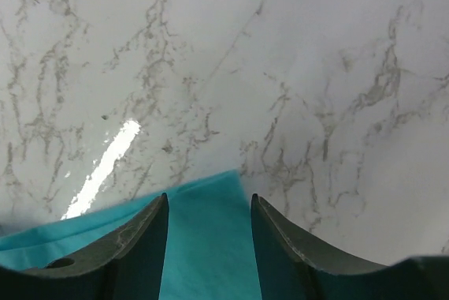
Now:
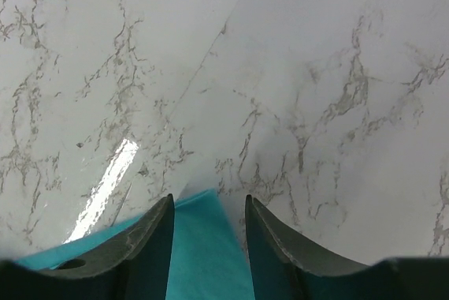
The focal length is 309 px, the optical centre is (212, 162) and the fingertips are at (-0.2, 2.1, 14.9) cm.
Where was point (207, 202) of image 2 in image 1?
[228, 183]
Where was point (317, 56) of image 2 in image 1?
[352, 44]
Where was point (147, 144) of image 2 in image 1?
[173, 121]
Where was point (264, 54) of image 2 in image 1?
[298, 39]
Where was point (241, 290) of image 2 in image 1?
[255, 271]
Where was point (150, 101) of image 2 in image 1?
[178, 78]
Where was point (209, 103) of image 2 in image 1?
[239, 84]
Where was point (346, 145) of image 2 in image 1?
[372, 136]
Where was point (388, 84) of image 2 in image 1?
[421, 77]
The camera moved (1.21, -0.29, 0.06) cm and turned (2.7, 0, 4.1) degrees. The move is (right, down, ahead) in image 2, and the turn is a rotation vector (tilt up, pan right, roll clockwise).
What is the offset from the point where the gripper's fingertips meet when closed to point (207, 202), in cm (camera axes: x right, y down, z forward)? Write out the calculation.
Match in image 1: (228, 183)
Lens distortion: small
With the camera's turn undone = (228, 183) rotated by (-2.7, 0, -4.1) degrees = (230, 196)
Disparity in x = 230 − 207 = 23 px
Pixels from centre = 230 − 212 = 18 px
Depth = (focal length × move right − pixels from centre × move ahead) / disparity = (309 × 1.21 − 18 × 0.06) / 23 = (373.89 − 1.08) / 23 = 372.81 / 23 = 16.2 cm
Right of the camera = (x − centre x) × depth / focal length = (207 − 212) × 16.2 / 309 = -0.3 cm
Down from the camera = (y − centre y) × depth / focal length = (202 − 162) × 16.2 / 309 = 2.1 cm
Offset = (right, down, depth) − fingertips = (-0.3, 2.1, 16.2) − (-0.2, 2.1, 14.9) = (-0.1, 0.0, 1.3) cm
Would closing now pinch that exact spot? maybe
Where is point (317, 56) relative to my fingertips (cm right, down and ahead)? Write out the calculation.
Match in image 1: (352, 44)
Lens distortion: small
With the camera's turn undone = (352, 44) rotated by (-2.7, 0, -4.1) degrees = (341, 51)
Disparity in x = 341 − 317 = 24 px
Pixels from centre = 341 − 212 = 129 px
Depth = (focal length × move right − pixels from centre × move ahead) / disparity = (309 × 1.21 − 129 × 0.06) / 24 = (373.89 − 7.74) / 24 = 366.15 / 24 = 15.3 cm
Right of the camera = (x − centre x) × depth / focal length = (317 − 212) × 15.3 / 309 = 5.2 cm
Down from the camera = (y − centre y) × depth / focal length = (56 − 162) × 15.3 / 309 = -5.2 cm
Offset = (right, down, depth) − fingertips = (5.2, -5.2, 15.3) − (-0.2, 2.1, 14.9) = (5.4, -7.3, 0.4) cm
Would closing now pinch that exact spot? no
